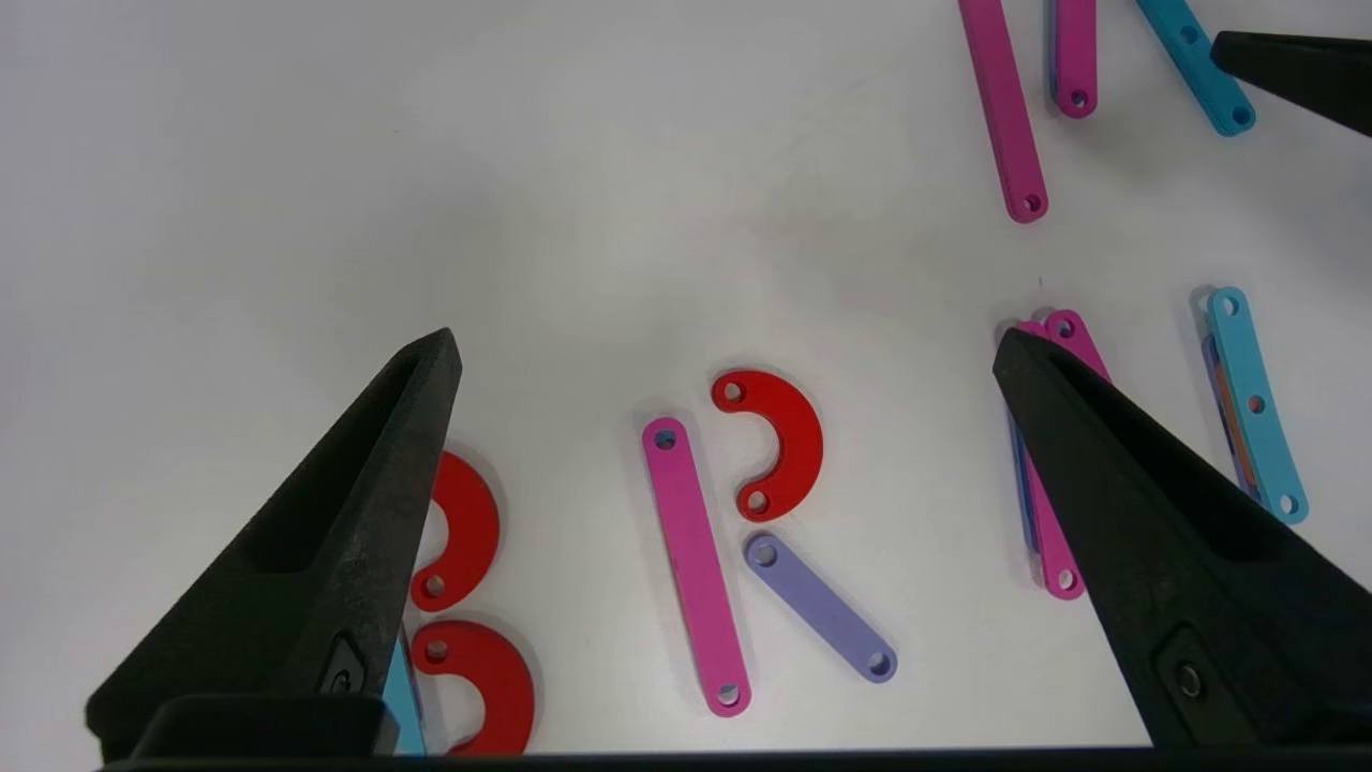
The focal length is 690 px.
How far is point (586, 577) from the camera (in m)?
0.304
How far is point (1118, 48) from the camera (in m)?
0.362
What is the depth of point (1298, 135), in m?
0.368
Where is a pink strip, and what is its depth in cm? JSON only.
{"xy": [683, 516], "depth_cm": 30.1}
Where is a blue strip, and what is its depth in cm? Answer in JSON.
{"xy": [1183, 39], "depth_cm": 36.2}
